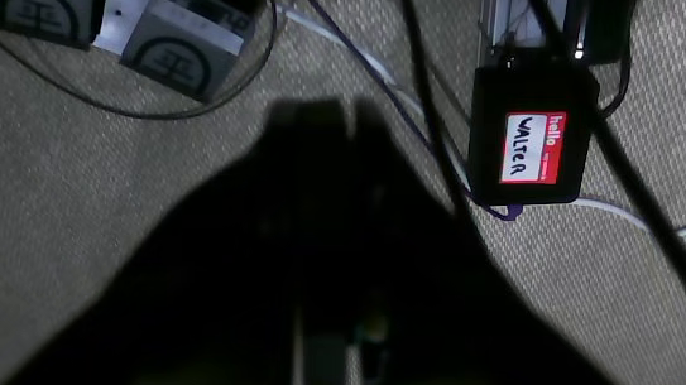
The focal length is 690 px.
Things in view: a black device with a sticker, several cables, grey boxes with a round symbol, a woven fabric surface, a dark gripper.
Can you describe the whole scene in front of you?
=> A dark, blurry gripper reaches up from the bottom of the view over a greyish woven surface. On the right is a black box-shaped device with a red and white name sticker, and at the top left are grey and black blocks marked with a round symbol. Black, white and purple cables run across the surface.
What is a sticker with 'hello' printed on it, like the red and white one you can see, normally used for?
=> It is normally used to show a name so that others know what to call someone or something.
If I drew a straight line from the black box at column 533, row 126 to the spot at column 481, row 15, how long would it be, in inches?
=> 4.1
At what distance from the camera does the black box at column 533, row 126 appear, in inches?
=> 23.2
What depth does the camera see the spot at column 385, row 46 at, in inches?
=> 24.8
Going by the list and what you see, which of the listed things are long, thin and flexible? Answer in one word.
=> Cables
